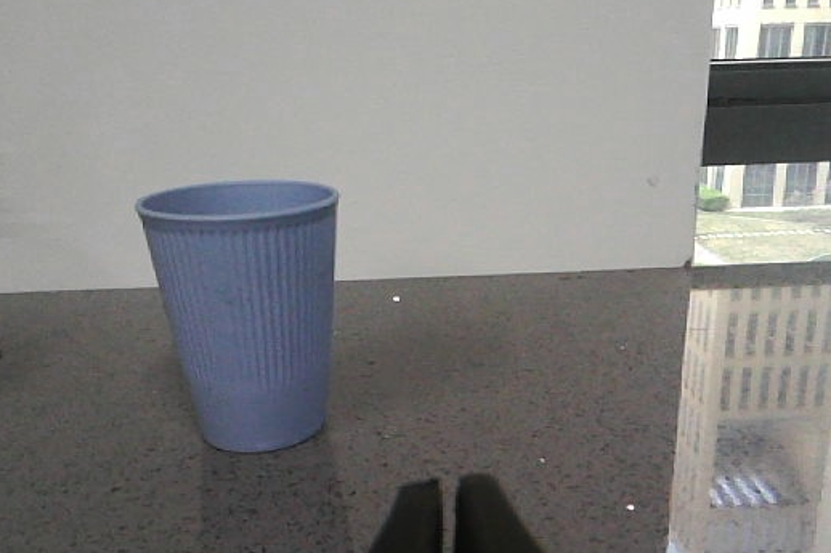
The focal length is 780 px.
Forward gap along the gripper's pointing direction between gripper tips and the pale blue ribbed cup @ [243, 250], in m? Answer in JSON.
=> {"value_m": 0.190}
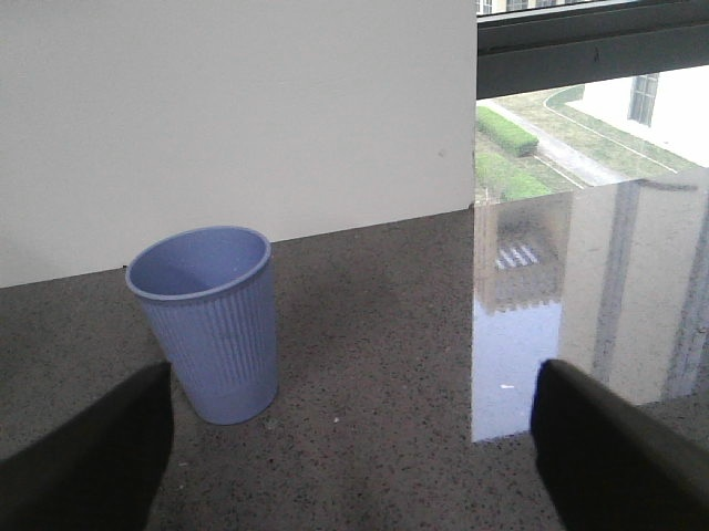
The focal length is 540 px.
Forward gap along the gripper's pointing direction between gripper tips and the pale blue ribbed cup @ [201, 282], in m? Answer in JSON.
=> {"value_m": 0.225}
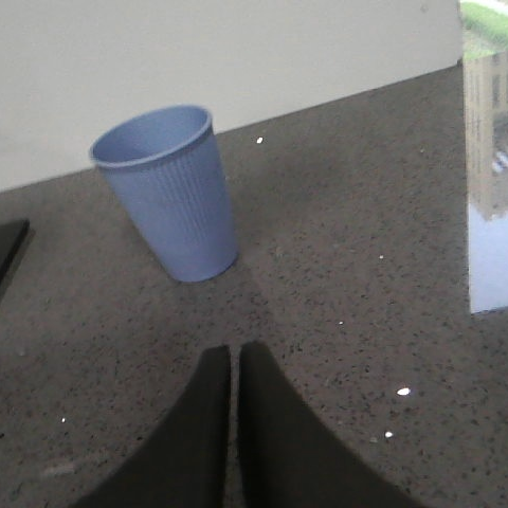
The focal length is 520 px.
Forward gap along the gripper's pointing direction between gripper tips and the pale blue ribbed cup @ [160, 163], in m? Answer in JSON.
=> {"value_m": 0.194}
